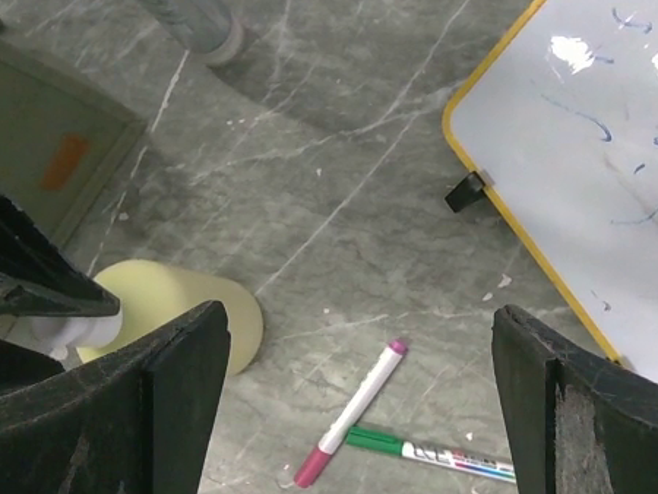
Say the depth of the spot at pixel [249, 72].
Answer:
48.9 cm
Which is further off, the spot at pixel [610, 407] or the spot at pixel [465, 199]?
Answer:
The spot at pixel [465, 199]
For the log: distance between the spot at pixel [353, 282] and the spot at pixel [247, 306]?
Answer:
7.9 cm
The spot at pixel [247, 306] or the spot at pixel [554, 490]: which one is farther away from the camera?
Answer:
The spot at pixel [247, 306]
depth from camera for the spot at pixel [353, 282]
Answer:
42.5 cm
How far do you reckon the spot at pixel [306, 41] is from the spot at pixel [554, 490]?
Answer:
43.6 cm
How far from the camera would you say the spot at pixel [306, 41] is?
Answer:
47.5 cm
